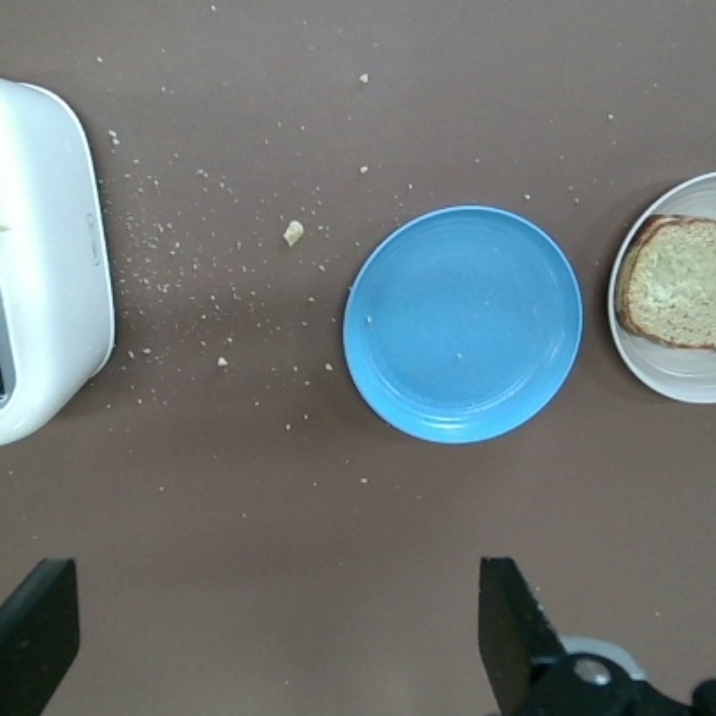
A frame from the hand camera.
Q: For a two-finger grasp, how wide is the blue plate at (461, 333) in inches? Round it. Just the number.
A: 8
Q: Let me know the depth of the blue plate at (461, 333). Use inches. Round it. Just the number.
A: 23
